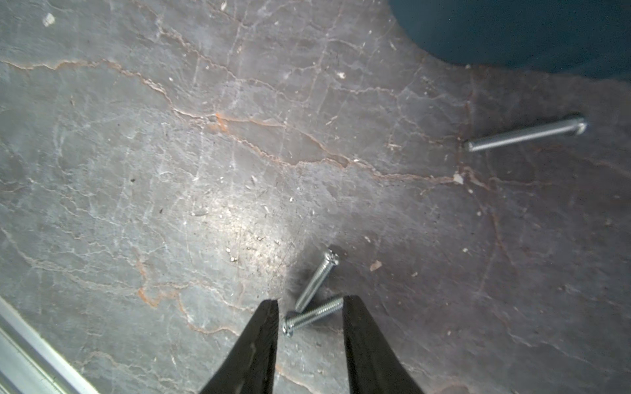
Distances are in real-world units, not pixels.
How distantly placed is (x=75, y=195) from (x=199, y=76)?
100 mm

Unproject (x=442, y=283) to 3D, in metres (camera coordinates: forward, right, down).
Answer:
(0.105, 0.063, 0.041)

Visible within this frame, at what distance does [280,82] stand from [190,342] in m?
0.141

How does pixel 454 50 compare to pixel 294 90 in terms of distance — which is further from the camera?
pixel 294 90

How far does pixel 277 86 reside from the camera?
0.367 ft

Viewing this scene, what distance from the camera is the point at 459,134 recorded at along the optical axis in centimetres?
10.2

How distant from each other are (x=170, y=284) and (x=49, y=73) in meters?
0.135

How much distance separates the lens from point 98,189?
12.7 centimetres

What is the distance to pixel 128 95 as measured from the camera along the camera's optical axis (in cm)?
12.3

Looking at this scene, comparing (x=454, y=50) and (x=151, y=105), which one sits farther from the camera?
(x=151, y=105)

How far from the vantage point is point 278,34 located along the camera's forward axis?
111 millimetres

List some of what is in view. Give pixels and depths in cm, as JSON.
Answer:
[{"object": "desktop", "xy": [171, 170], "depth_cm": 12.1}]

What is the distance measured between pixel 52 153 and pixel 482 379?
257 millimetres

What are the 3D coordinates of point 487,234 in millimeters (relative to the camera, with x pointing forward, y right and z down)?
(102, 82, 19)

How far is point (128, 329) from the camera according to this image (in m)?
0.128

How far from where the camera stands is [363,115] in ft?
0.351

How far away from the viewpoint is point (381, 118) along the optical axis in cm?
10.6
